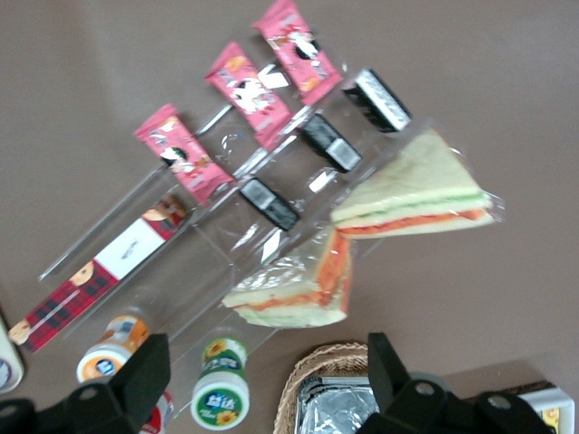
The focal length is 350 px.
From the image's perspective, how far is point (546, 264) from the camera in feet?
2.013

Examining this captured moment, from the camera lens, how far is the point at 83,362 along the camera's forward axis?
1.216ft

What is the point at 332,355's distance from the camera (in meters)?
0.556

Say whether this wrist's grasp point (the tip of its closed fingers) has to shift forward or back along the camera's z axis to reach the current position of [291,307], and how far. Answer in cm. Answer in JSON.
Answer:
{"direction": "forward", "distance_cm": 16.7}

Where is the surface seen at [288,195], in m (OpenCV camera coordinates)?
(-0.008, -0.033, 0.530)

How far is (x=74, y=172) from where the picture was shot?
0.488 metres

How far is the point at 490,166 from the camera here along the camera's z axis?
1.842 ft

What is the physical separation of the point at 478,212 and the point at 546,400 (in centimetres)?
55.7

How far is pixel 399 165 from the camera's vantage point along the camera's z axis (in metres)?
0.353

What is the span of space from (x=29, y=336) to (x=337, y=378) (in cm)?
42.1

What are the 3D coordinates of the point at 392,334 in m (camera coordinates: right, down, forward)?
(0.172, 0.205, 0.606)

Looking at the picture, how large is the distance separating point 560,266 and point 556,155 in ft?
0.654

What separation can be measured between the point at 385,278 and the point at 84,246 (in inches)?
18.53

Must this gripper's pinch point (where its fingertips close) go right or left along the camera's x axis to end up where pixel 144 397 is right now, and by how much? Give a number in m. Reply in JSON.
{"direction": "left", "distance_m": 0.040}

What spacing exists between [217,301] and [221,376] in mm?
213

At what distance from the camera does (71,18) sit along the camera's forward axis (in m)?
0.449

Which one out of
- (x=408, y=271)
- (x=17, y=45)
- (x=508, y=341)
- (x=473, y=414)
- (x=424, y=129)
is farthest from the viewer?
(x=508, y=341)

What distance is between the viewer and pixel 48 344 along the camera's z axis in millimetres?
535

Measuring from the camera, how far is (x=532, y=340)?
2.112 ft

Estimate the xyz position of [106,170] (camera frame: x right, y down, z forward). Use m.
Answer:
(-0.266, -0.067, 0.493)

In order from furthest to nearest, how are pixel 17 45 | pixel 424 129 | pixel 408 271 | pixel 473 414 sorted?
pixel 408 271
pixel 17 45
pixel 424 129
pixel 473 414

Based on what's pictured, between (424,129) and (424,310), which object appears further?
(424,310)

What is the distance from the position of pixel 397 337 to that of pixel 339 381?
0.137m

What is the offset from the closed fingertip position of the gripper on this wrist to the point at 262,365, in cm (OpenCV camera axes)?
(-4.2, 19.8, 43.3)

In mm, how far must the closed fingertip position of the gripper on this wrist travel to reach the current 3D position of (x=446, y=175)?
231

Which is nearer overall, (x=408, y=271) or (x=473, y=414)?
(x=473, y=414)

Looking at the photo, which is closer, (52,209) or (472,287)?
(52,209)
